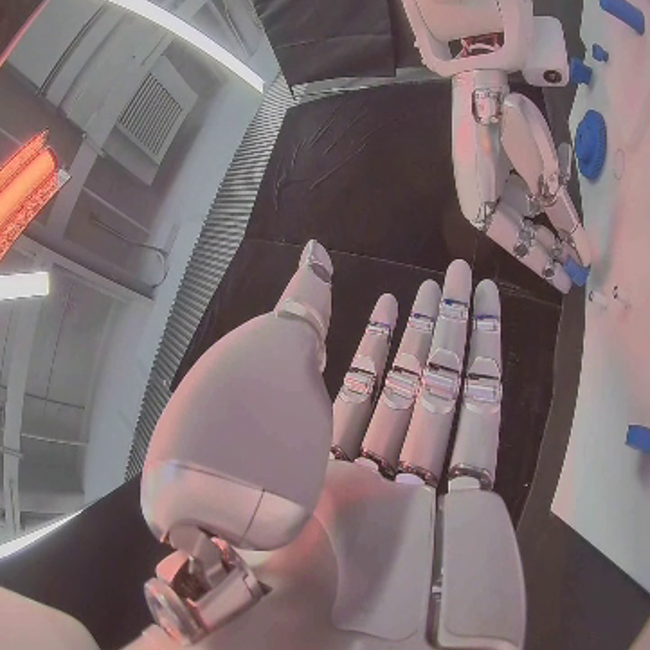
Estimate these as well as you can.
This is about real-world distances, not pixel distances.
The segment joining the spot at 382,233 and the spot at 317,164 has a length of 0.45 m.
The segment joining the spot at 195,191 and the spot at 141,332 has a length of 0.93 m.
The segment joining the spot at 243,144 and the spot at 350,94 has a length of 0.74 m.
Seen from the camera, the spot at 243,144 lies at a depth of 1.38 m.
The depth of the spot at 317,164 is 1.02 m.
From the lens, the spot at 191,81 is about 1.57 m away.
